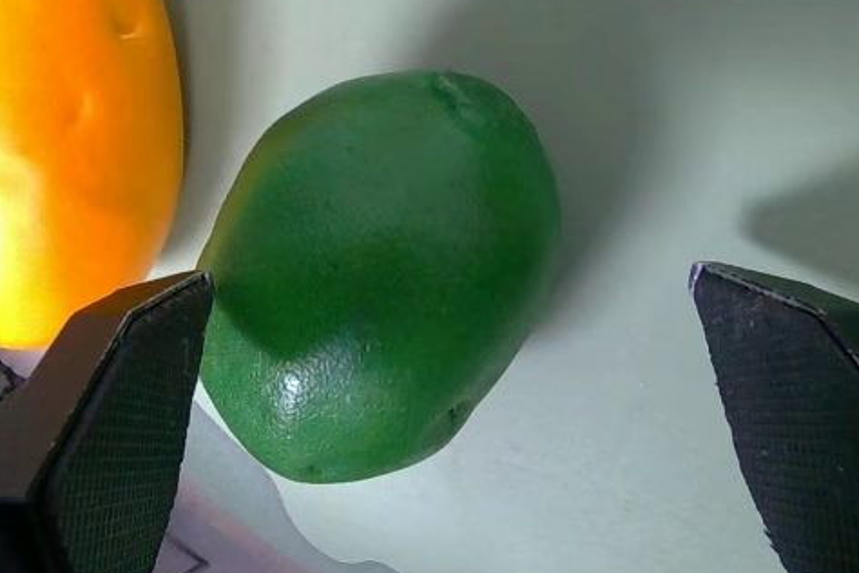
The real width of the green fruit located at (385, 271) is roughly 5.1 cm.
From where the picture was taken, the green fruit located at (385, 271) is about 9.4 cm away.
